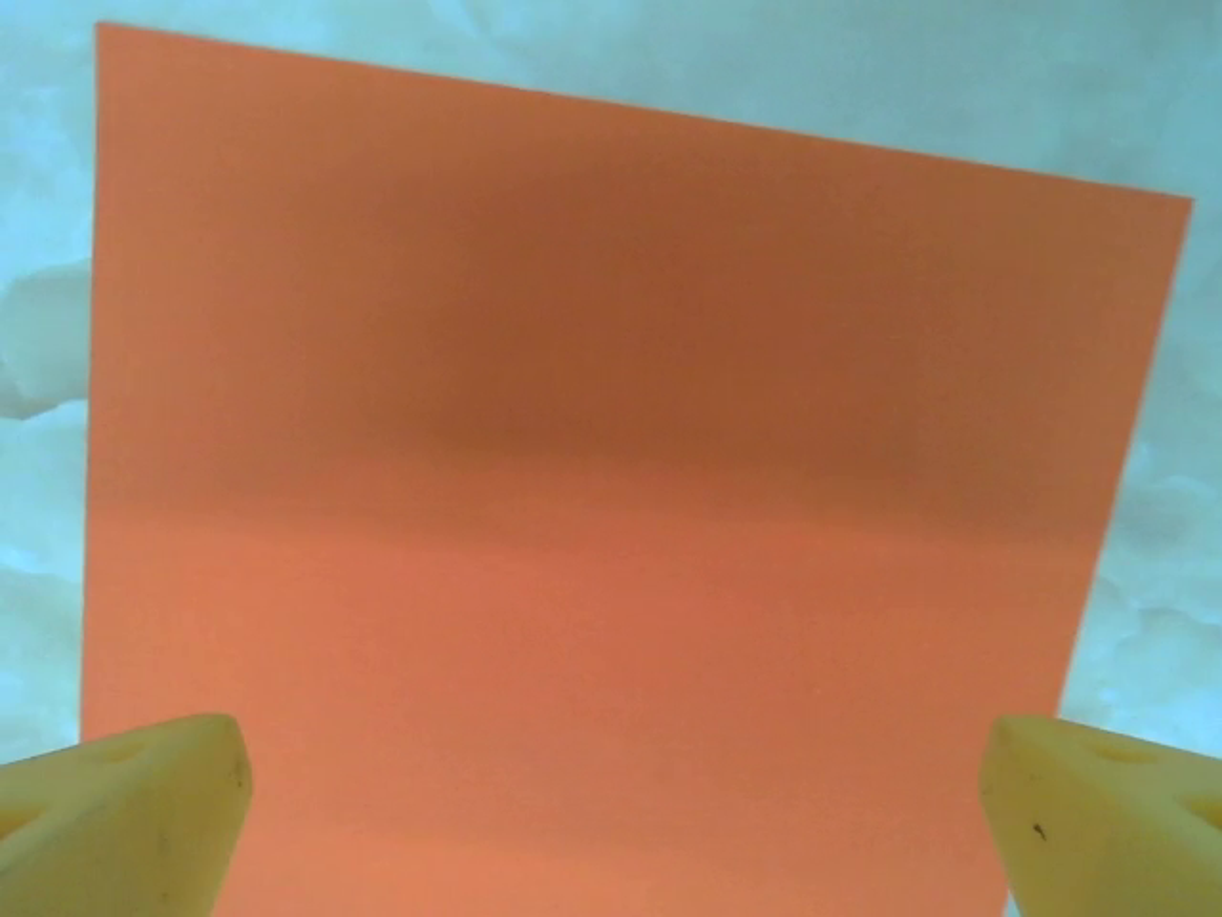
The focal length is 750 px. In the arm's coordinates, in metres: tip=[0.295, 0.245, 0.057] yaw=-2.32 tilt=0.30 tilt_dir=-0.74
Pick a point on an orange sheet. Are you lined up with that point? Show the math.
Orange sheet: at (608, 482)
Going straight down, the gripper lands at: (615, 613)
Offset right in the image ~ 0.000 m
Offset up in the image ~ 0.025 m
Image right, in the arm's axes = (cos(yaw), sin(yaw)) = (cos(-2.32), sin(-2.32)) = (-0.681, -0.732)
Image up, in the arm's axes = (-sin(yaw), cos(yaw)) = (0.732, -0.681)
Move = offset right * image right + offset up * image up = 0.000 * (-0.681, -0.732) + 0.025 * (0.732, -0.681) = (0.018, -0.017) m
Goal = tip + move = (0.295, 0.245) + (0.018, -0.017) = (0.313, 0.228) m
Length of the move = sqrt(0.018**2 + (-0.017)**2) = 0.025 m
Lined up (within 0.02 m)? 0.025 >= 0.02, so no
